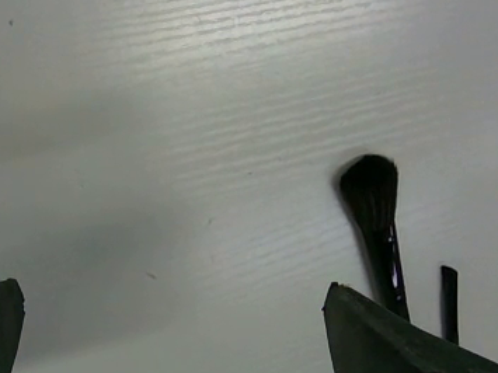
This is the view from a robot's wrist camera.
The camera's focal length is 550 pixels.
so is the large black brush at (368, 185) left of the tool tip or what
no
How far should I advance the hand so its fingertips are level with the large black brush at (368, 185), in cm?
Something like 7.8 centimetres.
